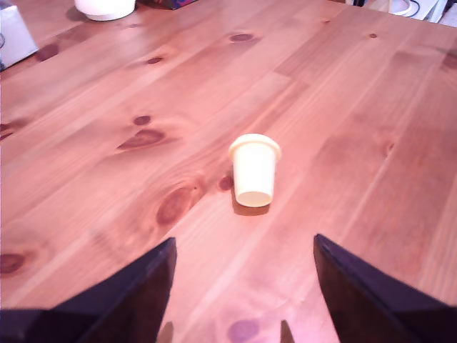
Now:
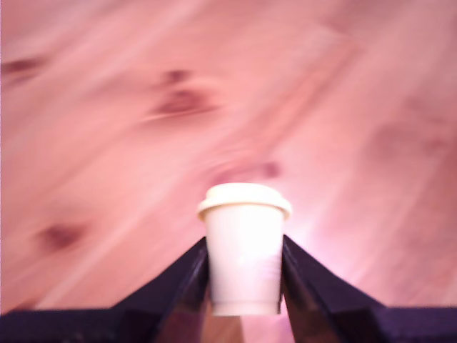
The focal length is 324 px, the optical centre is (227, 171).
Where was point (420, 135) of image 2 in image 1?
[369, 140]
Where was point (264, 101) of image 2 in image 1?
[220, 130]
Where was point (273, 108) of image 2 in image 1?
[229, 134]
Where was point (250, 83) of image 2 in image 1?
[207, 119]
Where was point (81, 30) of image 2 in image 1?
[63, 97]
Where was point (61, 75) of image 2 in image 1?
[41, 129]
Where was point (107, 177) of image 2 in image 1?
[69, 203]
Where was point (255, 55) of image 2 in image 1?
[212, 98]
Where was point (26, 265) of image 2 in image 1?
out of view
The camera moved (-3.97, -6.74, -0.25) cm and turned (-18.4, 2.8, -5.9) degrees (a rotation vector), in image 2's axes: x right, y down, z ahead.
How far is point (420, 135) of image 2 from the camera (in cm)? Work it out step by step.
In image 1: (369, 140)
Lens distortion: small
Without the rotation = (369, 140) rotated by (18.4, -2.8, 5.9) degrees = (369, 45)
Shift in y = 45 - 135 = -90 px
Pixels from centre = 45 - 171 = -126 px
Depth = (focal length * move down - pixels from centre * move ahead) / shift = (324 * (-6.74) - (-126) * (-0.25)) / (-90) = (-2183.76 - 31.5) / (-90) = -2215.26 / (-90) = 24.6 cm
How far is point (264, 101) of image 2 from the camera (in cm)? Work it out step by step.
In image 1: (220, 130)
Lens distortion: small
Without the rotation = (220, 130) rotated by (18.4, -2.8, 5.9) degrees = (213, 14)
Shift in y = 14 - 101 = -87 px
Pixels from centre = 14 - 171 = -157 px
Depth = (focal length * move down - pixels from centre * move ahead) / shift = (324 * (-6.74) - (-157) * (-0.25)) / (-87) = (-2183.76 - 39.25) / (-87) = -2223.01 / (-87) = 25.6 cm
